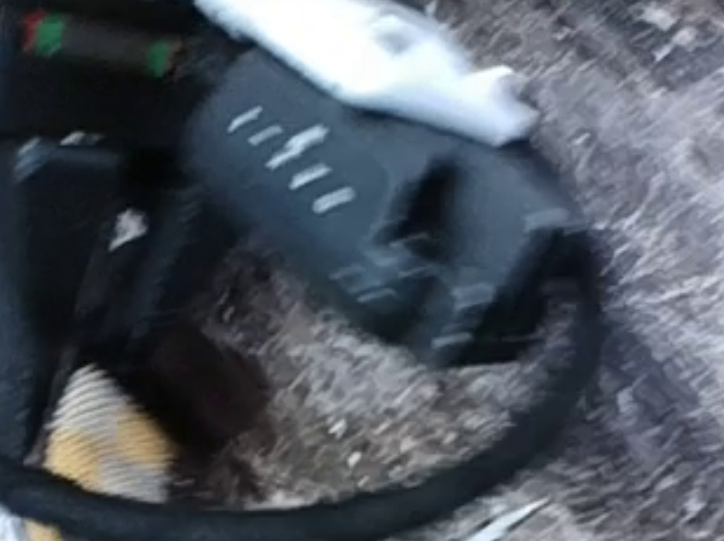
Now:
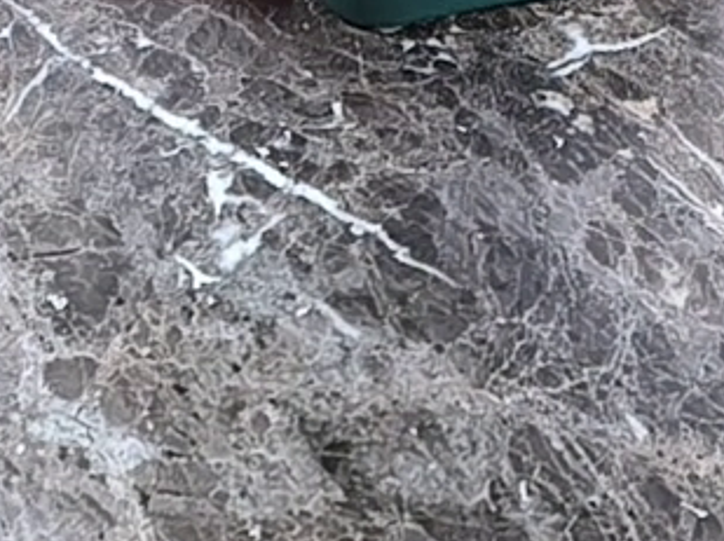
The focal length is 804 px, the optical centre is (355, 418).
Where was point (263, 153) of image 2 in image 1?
hidden
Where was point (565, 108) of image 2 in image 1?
[665, 23]
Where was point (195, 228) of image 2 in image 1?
hidden
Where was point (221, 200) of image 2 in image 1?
hidden
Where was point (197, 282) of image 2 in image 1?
hidden
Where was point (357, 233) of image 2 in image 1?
hidden
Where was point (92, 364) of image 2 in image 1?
hidden
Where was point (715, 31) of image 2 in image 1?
out of view
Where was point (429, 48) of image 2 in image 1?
out of view
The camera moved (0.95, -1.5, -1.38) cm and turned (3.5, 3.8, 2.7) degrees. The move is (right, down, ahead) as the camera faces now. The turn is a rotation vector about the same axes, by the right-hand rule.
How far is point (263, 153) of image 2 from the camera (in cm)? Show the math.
In image 1: hidden, so can't triangulate
Depth by eye ≈ 26.9 cm
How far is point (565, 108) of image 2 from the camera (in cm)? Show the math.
In image 1: (665, 23)
Lens distortion: too large to triangulate
Depth by eye ≈ 28.1 cm
